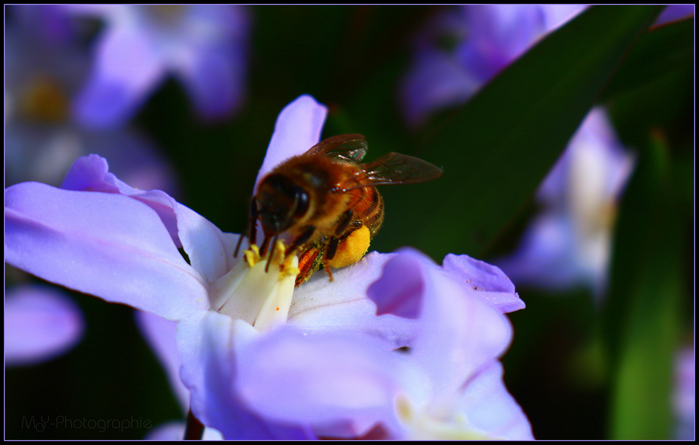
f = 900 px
Measured from the camera, the green leaf at x=646, y=298 is 67 millimetres away.
The depth of the honeybee is 51 millimetres.
